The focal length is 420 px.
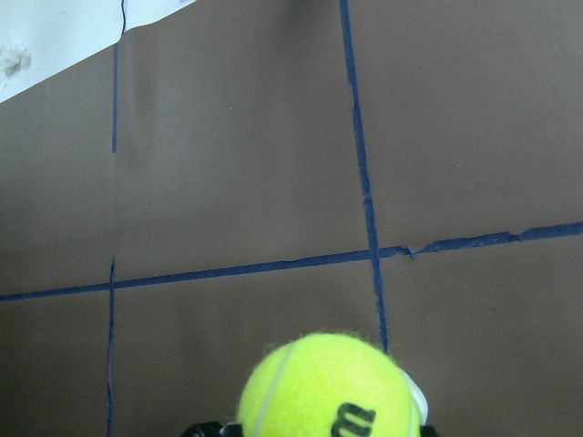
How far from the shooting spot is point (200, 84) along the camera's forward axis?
59.0cm

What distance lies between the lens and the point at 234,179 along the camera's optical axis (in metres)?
0.535

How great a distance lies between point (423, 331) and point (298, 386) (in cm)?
29.5

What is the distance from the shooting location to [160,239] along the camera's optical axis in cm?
58.4

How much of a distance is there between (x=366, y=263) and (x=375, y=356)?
0.957ft

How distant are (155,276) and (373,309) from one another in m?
0.313

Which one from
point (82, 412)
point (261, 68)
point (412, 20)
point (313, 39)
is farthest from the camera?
point (82, 412)

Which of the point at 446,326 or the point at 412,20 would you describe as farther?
the point at 412,20

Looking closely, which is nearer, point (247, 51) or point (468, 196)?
point (468, 196)

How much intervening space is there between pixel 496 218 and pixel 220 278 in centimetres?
31.7

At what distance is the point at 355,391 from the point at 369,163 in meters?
0.343

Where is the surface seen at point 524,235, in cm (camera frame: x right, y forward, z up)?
(20.2, 36.7, -1.6)

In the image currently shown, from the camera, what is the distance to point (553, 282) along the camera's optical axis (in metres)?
0.352

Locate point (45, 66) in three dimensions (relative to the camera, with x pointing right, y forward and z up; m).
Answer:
(-0.576, 0.978, 0.350)

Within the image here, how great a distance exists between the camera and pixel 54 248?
0.702 m

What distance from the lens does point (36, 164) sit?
30.17 inches

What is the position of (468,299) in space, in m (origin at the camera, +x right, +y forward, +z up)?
(0.159, 0.382, -0.074)

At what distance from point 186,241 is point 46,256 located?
312 mm

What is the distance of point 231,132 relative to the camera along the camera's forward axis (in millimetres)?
549

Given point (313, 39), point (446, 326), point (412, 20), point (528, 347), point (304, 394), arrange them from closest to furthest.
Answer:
1. point (304, 394)
2. point (528, 347)
3. point (446, 326)
4. point (412, 20)
5. point (313, 39)

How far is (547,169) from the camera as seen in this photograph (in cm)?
36.6

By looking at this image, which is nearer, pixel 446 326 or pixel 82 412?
pixel 446 326

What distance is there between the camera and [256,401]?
0.449ft
